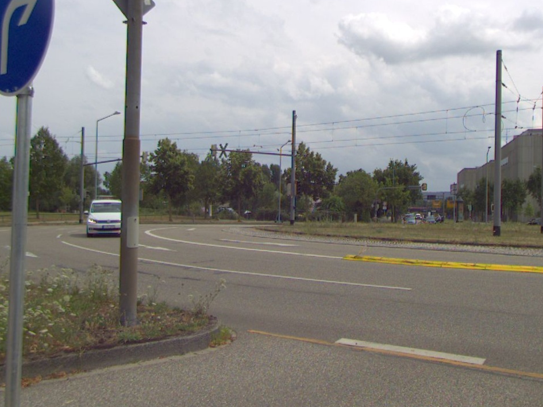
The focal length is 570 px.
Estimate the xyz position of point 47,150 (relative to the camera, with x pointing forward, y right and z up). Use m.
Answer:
(62.58, -24.65, 5.63)

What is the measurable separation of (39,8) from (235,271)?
29.8 feet

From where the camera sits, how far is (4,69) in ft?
8.05

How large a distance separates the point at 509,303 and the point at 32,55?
7.27 metres

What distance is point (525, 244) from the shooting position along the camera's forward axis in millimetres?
17611

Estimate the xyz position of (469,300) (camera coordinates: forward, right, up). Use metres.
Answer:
(8.08, 2.84, -1.34)

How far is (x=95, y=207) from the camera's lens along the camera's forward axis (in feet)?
83.9

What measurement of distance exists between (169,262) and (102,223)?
1340cm

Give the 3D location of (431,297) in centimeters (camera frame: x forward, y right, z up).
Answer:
(833, 235, -134)

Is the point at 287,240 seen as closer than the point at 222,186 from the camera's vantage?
Yes

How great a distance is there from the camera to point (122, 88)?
20.5ft

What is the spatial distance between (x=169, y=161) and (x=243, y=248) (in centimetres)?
4822

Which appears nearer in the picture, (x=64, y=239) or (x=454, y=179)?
(x=64, y=239)

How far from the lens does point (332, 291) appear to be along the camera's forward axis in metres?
8.87

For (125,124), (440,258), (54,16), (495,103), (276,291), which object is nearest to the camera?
(54,16)

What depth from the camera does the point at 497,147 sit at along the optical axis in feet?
89.4

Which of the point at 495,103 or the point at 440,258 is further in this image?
the point at 495,103

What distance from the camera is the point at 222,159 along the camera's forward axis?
72.1m

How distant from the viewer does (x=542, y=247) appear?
16825mm

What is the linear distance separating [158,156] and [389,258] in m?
52.6

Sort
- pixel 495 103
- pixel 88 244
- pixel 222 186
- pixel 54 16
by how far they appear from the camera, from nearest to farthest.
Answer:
pixel 54 16 → pixel 88 244 → pixel 495 103 → pixel 222 186

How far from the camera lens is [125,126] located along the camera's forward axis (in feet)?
20.5

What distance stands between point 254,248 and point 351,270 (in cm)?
508
